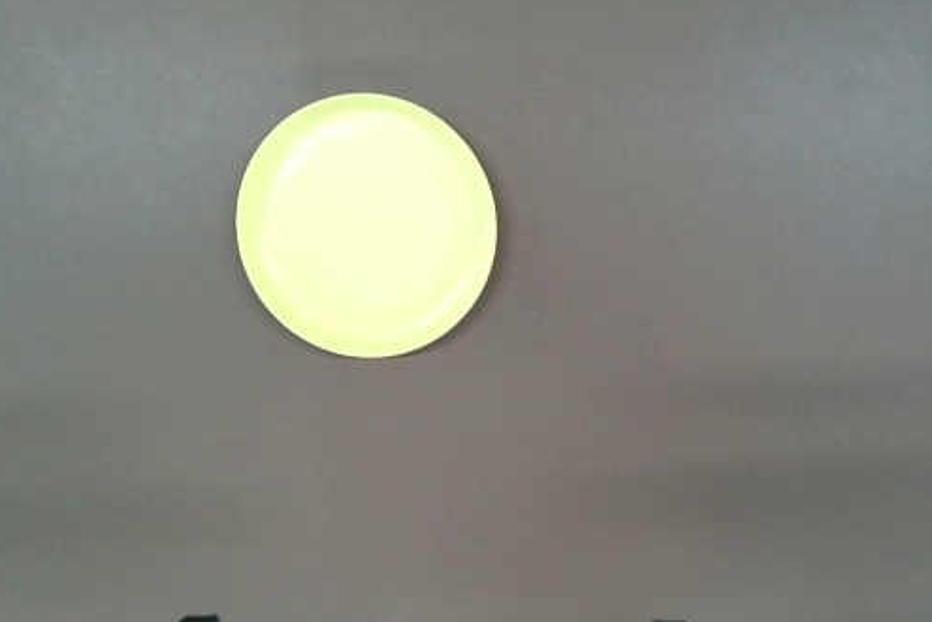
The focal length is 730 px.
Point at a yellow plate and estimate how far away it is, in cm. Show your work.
Pixel: (368, 223)
Edge pixels: (272, 130), (461, 320)
Size in pixels = √((461 - 272)² + (320 - 130)²) = 268 px
Actual size ≈ 18.8 cm
Distance from the camera = focal length × actual size / size in pixels = 730 × 18.8 / 268 = 51.2 cm
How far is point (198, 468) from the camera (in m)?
0.574
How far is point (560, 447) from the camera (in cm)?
57.6
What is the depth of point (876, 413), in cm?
57.5
